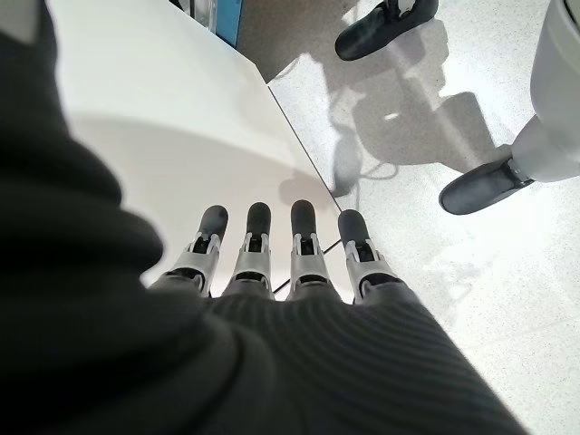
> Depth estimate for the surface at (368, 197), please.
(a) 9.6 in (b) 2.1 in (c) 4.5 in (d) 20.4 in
d
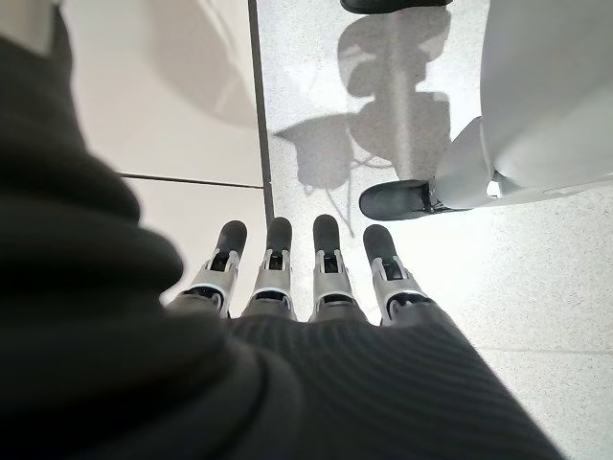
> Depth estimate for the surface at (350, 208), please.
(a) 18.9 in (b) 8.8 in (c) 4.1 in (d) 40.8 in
a
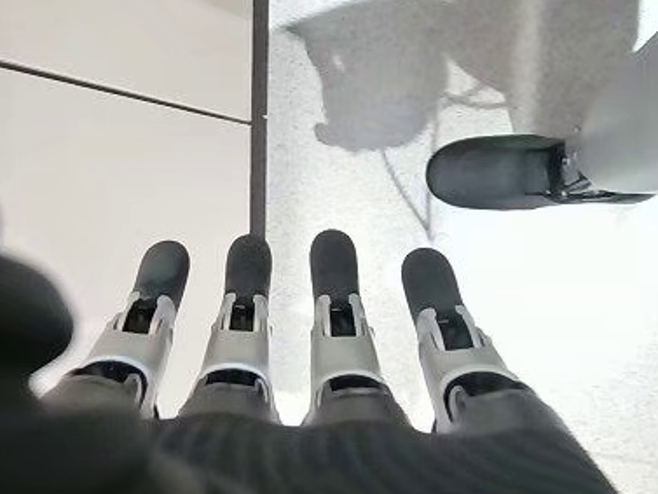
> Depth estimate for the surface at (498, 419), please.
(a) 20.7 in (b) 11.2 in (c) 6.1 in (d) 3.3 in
d
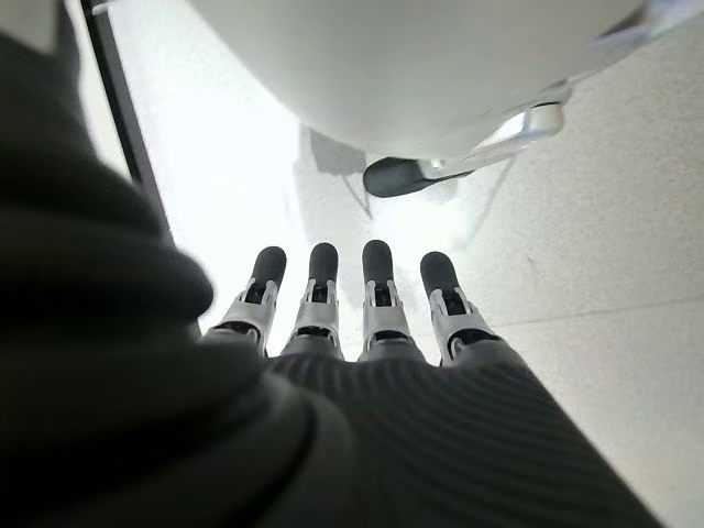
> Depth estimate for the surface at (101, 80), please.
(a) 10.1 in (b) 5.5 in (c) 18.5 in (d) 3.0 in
c
